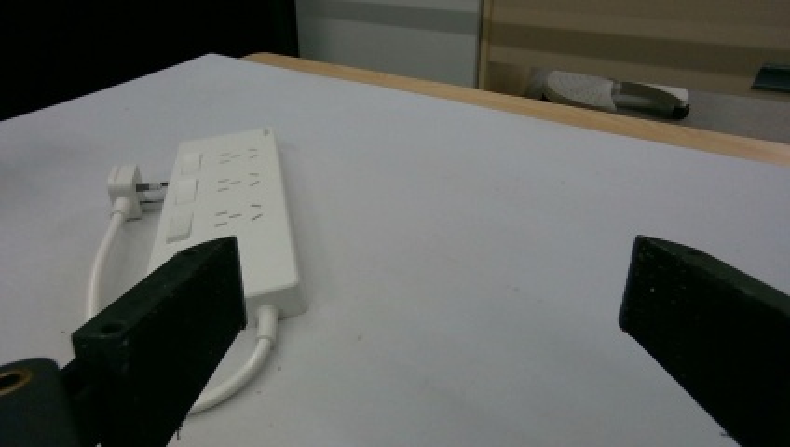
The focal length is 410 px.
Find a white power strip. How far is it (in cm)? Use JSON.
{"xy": [226, 192], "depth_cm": 29.4}
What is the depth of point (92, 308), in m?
0.227
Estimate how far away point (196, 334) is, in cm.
7.5
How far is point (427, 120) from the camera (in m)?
0.427
